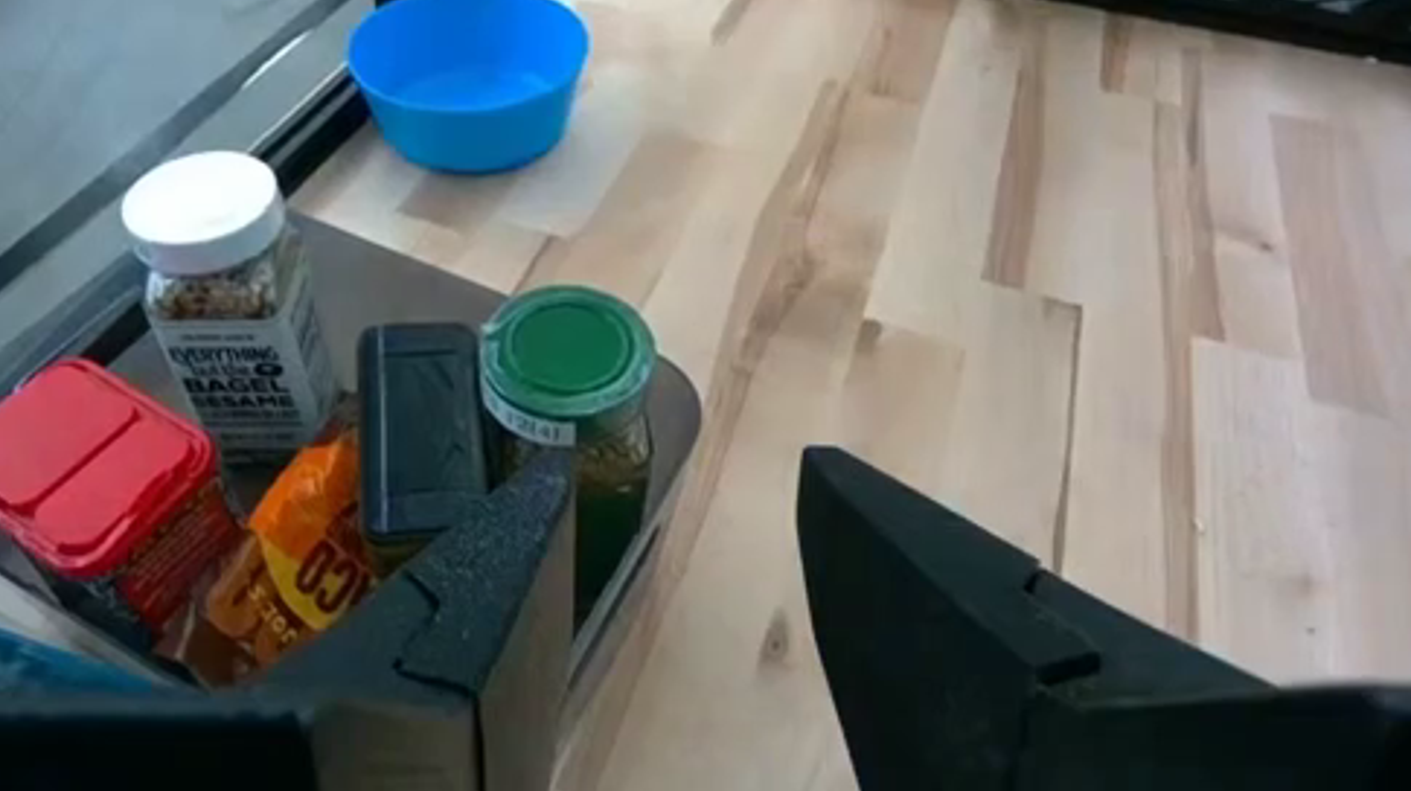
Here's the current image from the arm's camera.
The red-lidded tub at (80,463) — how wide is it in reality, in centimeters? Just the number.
4.8

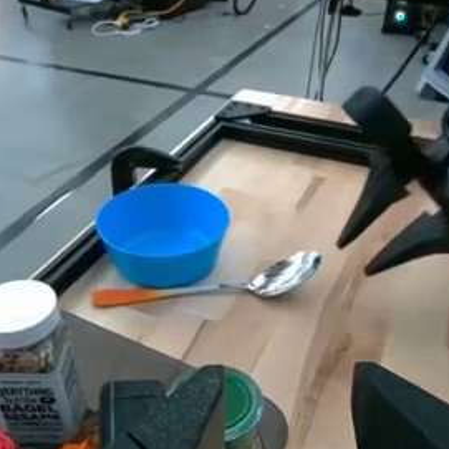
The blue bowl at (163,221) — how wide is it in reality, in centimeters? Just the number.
11.2

